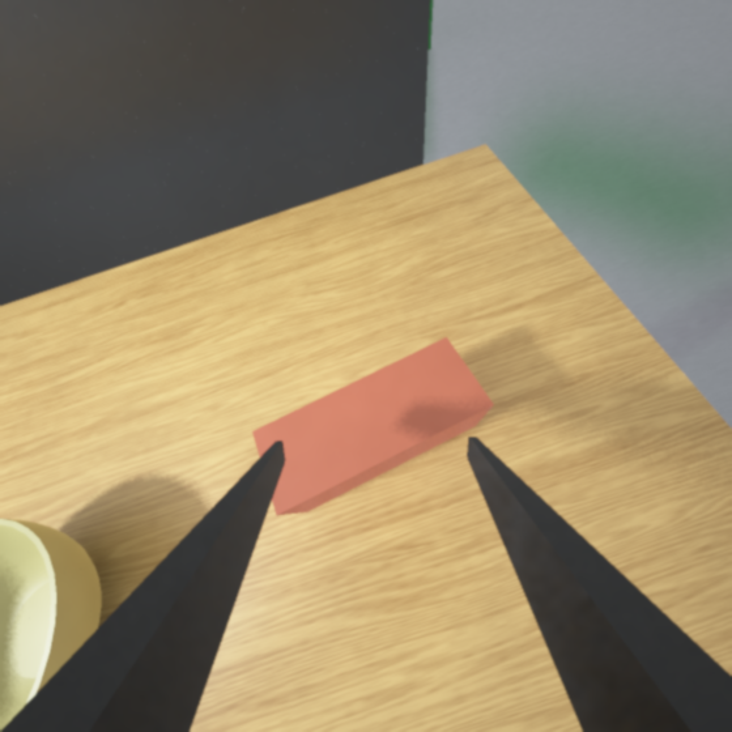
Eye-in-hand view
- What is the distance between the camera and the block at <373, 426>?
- 18.6 centimetres
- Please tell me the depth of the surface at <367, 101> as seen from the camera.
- 47.8 centimetres
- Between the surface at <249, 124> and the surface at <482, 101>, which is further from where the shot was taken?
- The surface at <482, 101>
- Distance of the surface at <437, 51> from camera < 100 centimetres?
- No
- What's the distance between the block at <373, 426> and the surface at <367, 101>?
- 54.2 centimetres
